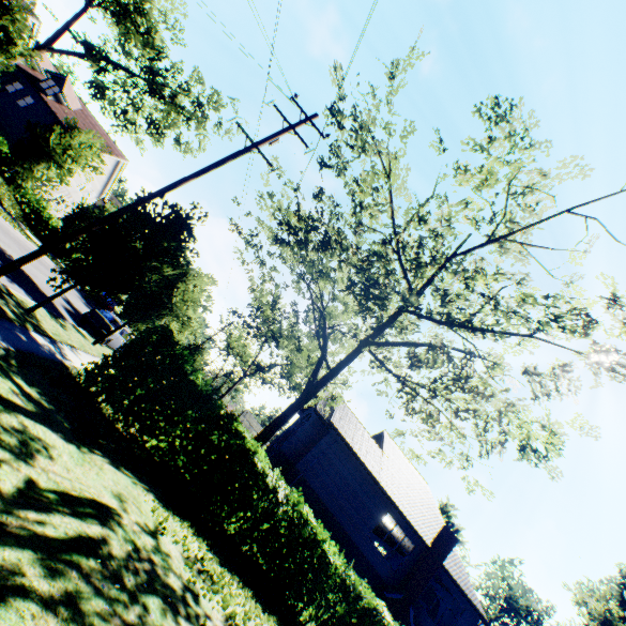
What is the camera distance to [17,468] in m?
5.08

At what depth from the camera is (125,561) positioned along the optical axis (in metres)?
5.06

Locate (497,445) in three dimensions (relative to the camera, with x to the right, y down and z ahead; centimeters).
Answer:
(809, 584, 1514)

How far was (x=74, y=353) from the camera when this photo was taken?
42.5 ft

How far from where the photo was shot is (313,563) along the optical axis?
36.1 ft

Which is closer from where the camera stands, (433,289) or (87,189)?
(433,289)

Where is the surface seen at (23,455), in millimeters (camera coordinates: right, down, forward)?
(-4667, 2295, 5449)

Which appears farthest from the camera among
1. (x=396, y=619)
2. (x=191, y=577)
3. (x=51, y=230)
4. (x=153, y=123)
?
(x=51, y=230)

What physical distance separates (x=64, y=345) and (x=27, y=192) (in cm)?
2708

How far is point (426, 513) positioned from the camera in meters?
24.6

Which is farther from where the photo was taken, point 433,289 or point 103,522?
point 433,289

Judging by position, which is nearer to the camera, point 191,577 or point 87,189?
point 191,577

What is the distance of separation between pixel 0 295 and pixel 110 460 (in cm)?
610

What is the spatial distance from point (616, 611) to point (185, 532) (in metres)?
60.9

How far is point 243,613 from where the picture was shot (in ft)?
24.4

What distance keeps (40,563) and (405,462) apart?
27430 mm

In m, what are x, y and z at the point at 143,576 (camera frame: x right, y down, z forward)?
(-2.58, 4.02, 5.18)

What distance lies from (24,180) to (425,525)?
3295 cm

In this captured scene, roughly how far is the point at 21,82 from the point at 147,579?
51435 millimetres

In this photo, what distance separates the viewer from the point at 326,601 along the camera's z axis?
1087 centimetres

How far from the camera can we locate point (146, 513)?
7.10 meters

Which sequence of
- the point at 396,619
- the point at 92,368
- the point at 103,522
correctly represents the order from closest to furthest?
the point at 103,522
the point at 92,368
the point at 396,619

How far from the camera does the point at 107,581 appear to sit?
4.34 metres
